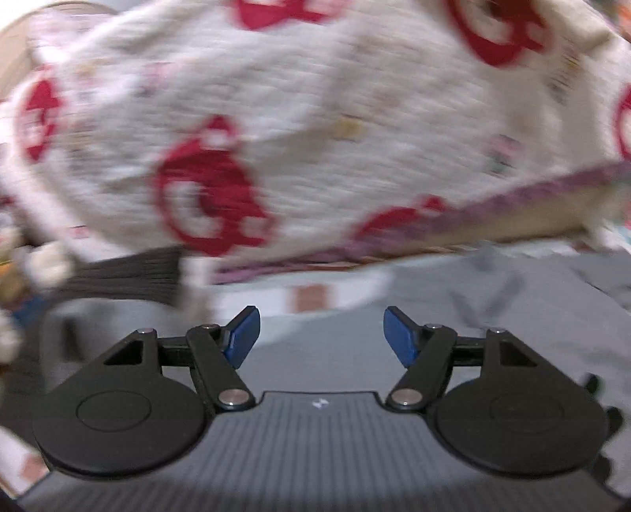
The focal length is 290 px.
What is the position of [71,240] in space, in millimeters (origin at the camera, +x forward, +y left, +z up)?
(481, 548, 6)

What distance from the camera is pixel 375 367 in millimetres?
344

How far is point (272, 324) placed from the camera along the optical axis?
1.419ft

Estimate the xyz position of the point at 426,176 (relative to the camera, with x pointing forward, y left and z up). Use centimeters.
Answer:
(45.7, -18.0, 11.1)

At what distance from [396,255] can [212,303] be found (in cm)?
34.3

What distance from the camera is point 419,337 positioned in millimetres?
98

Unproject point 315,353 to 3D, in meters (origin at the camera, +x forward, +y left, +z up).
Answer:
(0.379, 0.004, -0.149)

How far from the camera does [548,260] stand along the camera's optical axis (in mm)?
429

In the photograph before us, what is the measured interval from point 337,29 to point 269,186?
0.272 meters

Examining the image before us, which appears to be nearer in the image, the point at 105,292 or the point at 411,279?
the point at 105,292

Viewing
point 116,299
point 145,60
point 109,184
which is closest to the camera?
point 116,299

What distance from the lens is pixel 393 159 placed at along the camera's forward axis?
1.456 ft

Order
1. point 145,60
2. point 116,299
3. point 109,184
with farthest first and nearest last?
point 109,184 > point 145,60 > point 116,299

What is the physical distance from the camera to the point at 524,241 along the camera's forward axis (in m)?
0.512

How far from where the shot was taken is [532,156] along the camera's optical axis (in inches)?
16.64

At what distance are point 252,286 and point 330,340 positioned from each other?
0.190m

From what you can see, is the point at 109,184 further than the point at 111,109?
Yes

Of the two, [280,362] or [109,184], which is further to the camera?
[109,184]

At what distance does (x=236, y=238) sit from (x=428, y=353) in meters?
0.469

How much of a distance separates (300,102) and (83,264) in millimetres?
556

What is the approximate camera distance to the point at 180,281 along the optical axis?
37.3cm

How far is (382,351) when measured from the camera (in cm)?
36.4

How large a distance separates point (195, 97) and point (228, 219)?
21.7 centimetres
